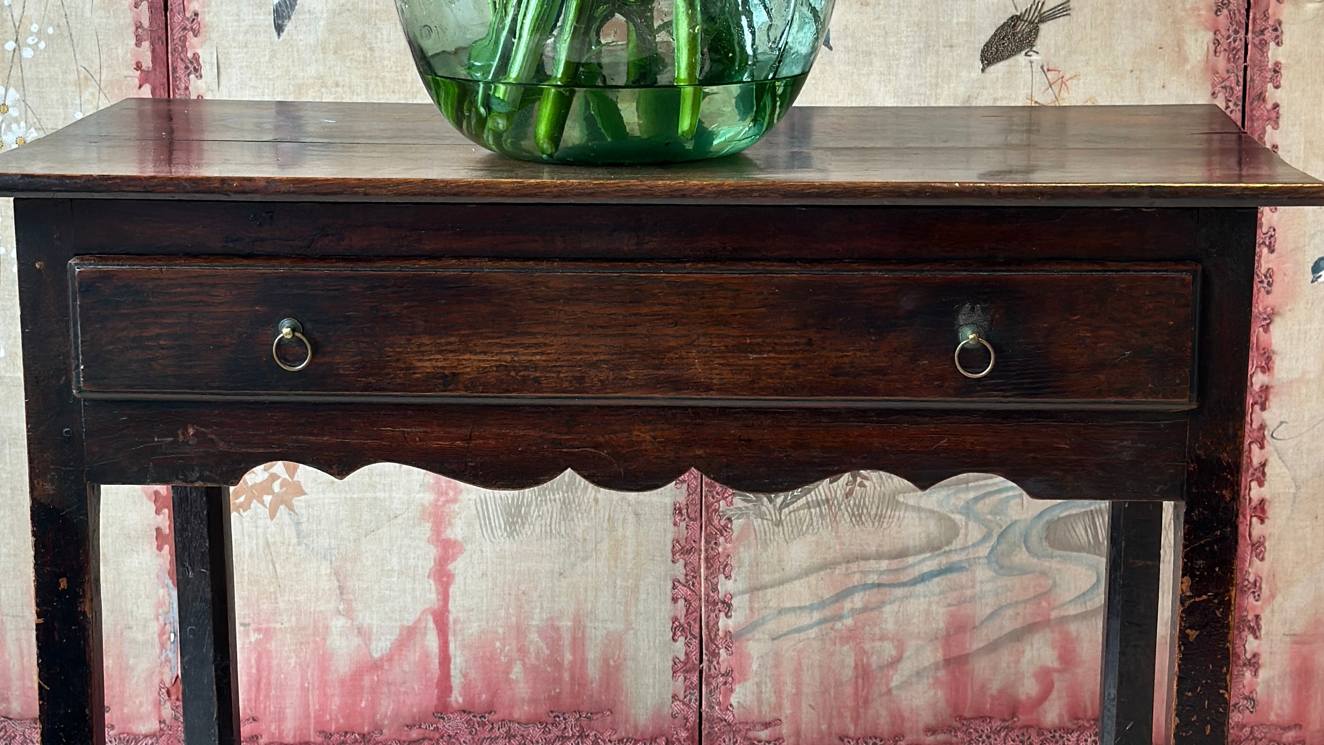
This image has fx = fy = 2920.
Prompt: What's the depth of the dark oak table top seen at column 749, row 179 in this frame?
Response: 1.61 m.

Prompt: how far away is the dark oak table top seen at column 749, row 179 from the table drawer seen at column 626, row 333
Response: 0.11 m.

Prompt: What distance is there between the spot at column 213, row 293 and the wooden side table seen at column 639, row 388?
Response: 0.25 m.

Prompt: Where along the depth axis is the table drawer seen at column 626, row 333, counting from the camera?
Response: 1.65 m.

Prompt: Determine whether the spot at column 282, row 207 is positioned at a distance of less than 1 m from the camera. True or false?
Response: False.

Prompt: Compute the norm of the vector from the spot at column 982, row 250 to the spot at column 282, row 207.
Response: 0.40 m.

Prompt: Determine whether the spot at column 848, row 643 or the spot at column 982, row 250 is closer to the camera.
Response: The spot at column 982, row 250.

